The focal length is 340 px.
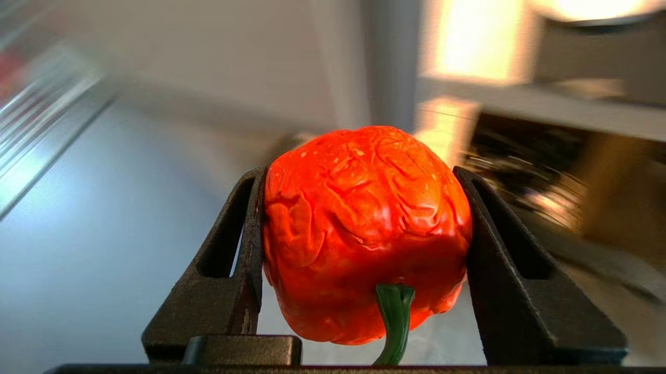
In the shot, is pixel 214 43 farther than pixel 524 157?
No

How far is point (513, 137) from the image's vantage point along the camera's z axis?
1218 millimetres

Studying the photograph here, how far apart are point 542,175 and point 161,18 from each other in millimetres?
1226

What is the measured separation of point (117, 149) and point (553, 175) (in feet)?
4.175

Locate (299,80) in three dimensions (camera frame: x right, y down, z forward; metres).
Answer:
(-0.029, -0.096, 0.312)

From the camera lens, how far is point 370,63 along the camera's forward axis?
0.270m

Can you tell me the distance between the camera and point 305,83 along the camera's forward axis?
1.029 feet

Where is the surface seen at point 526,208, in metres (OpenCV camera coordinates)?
(0.643, 0.080, 1.111)

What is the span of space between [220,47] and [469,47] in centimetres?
28.9

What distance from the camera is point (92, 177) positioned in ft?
2.062

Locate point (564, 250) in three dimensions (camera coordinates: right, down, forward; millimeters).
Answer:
(569, 162, 816)

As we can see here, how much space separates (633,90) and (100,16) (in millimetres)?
550

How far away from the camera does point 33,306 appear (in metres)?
0.581

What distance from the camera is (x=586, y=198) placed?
1020 millimetres

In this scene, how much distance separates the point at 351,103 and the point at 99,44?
29.8cm

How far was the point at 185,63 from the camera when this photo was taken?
35.3 centimetres

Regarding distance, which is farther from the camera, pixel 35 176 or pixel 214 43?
pixel 35 176

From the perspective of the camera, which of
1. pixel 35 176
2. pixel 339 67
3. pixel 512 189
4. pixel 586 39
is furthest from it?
pixel 512 189

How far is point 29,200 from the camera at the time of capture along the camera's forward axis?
0.545 meters

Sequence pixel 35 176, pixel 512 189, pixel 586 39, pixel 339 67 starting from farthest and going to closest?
pixel 512 189 > pixel 35 176 > pixel 586 39 > pixel 339 67

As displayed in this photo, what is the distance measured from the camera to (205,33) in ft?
0.991

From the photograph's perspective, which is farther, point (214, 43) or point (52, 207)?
point (52, 207)

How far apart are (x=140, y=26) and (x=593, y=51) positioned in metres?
0.483
